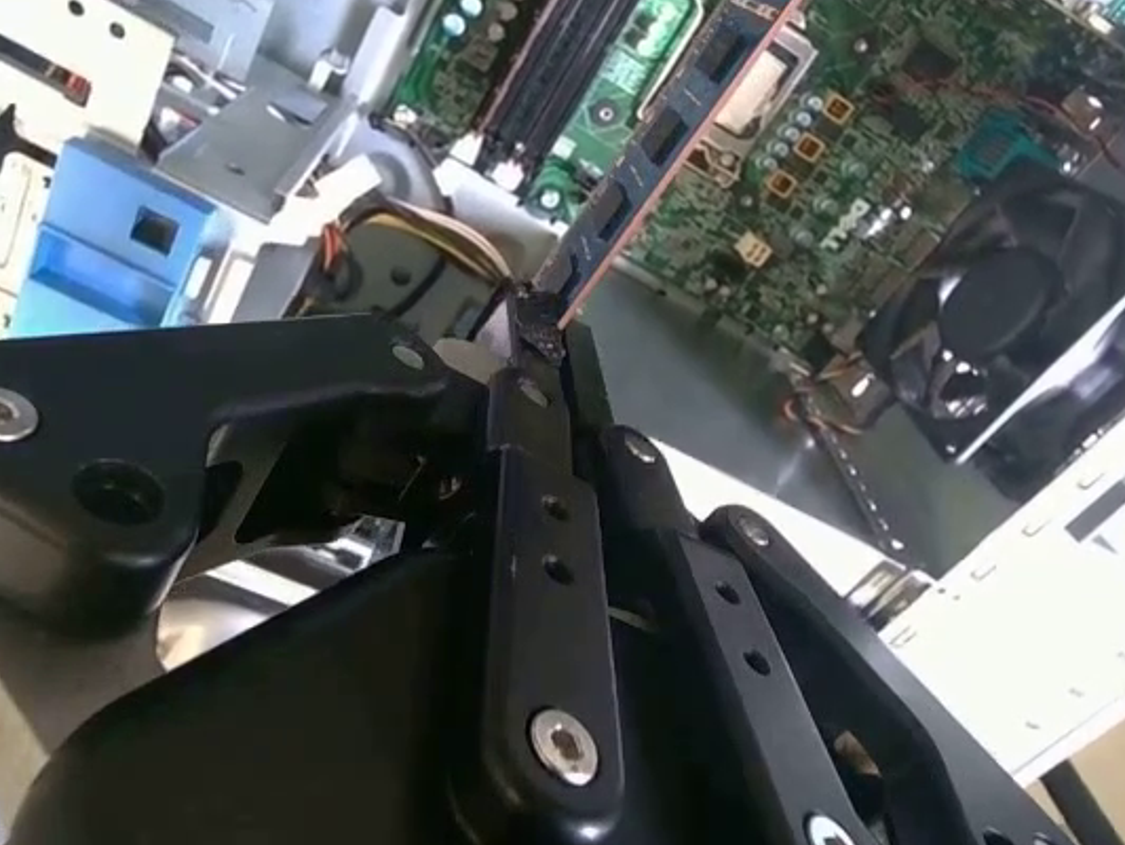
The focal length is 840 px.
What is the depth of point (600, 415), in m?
0.131
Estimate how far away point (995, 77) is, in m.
0.346
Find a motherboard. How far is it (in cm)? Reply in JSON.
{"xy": [940, 62], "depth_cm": 34.3}
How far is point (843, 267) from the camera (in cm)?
38.9
